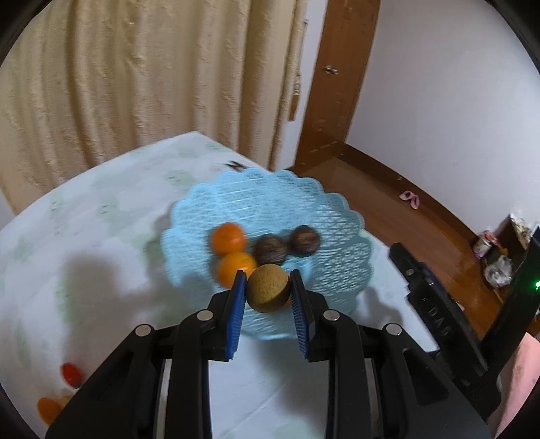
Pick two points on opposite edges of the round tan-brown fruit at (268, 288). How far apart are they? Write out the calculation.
Real span: about 2.9 cm
Opposite edges: (268, 263), (268, 313)
Span in pixels = 313 - 263 = 50 px
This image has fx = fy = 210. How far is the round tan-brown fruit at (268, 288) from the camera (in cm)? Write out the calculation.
Depth = focal length * real span / span in pixels = 210 * 2.9 / 50 = 12.2 cm
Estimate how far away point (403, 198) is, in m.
1.862
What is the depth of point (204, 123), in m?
0.688
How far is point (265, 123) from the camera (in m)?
0.841
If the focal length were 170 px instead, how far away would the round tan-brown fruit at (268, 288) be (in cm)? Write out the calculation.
Depth = focal length * real span / span in pixels = 170 * 2.9 / 50 = 9.9 cm
